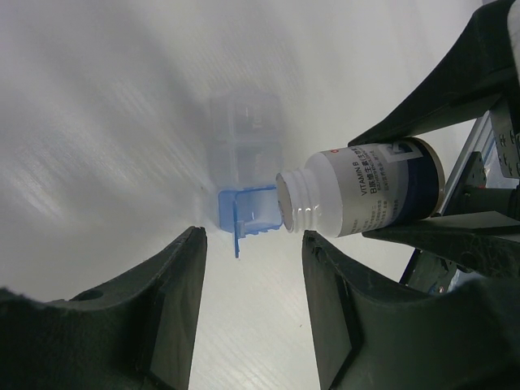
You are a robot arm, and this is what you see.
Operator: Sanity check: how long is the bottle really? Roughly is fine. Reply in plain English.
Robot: Along its longest axis, the bottle measures 90 mm.
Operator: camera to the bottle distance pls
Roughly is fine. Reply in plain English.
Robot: The bottle is at a depth of 162 mm.
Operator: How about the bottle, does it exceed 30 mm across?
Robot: Yes.
